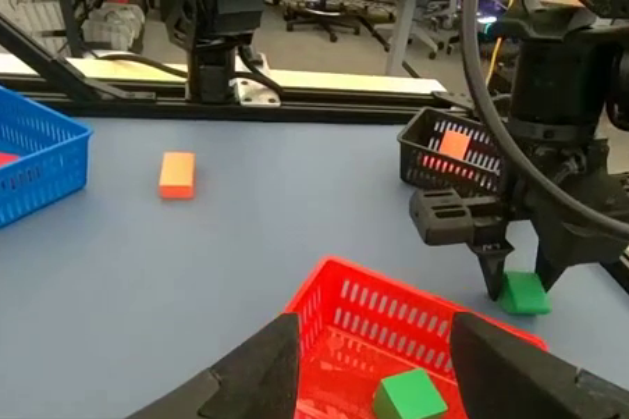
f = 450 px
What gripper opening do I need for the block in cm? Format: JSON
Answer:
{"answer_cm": 3.7}
